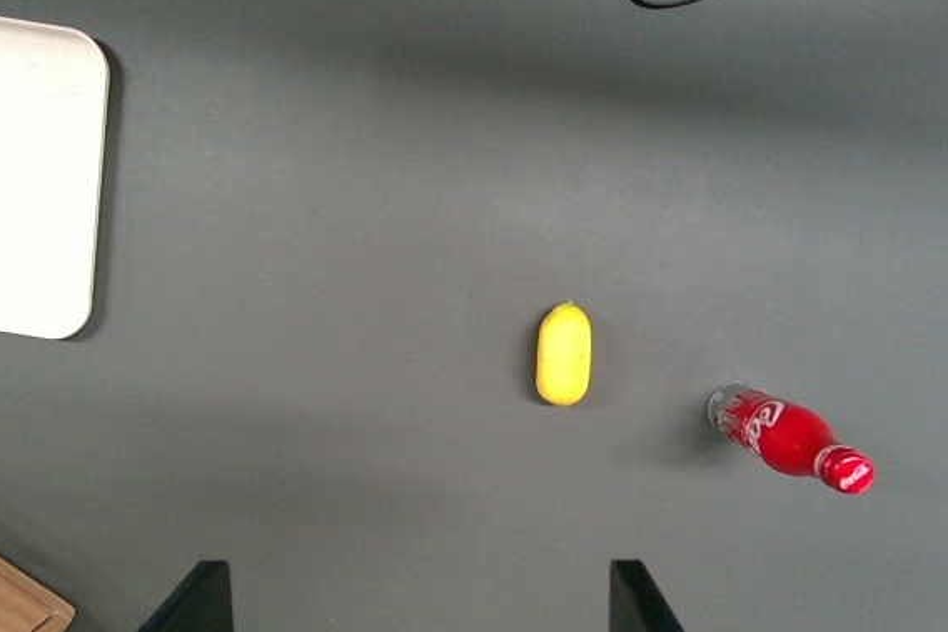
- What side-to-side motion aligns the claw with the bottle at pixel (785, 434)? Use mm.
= 245 to the right
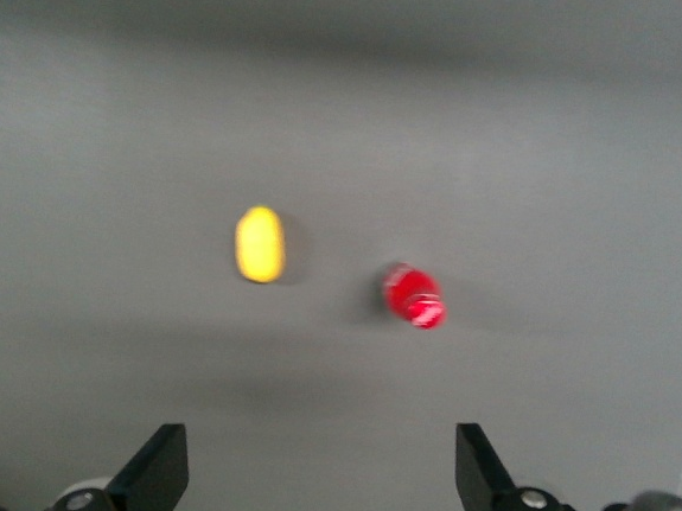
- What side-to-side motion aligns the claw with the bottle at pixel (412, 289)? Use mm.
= 69 to the right
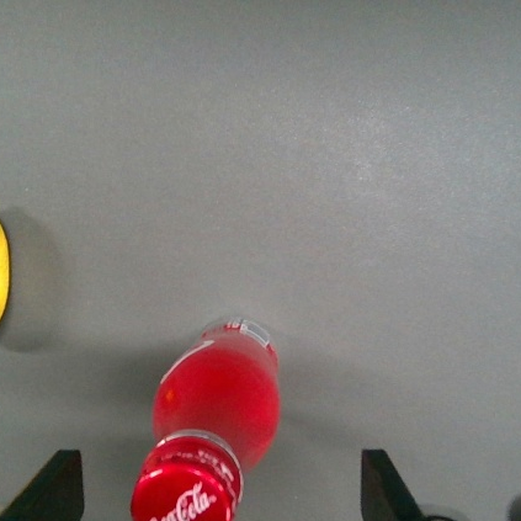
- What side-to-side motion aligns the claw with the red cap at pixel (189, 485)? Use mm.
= 3 to the left
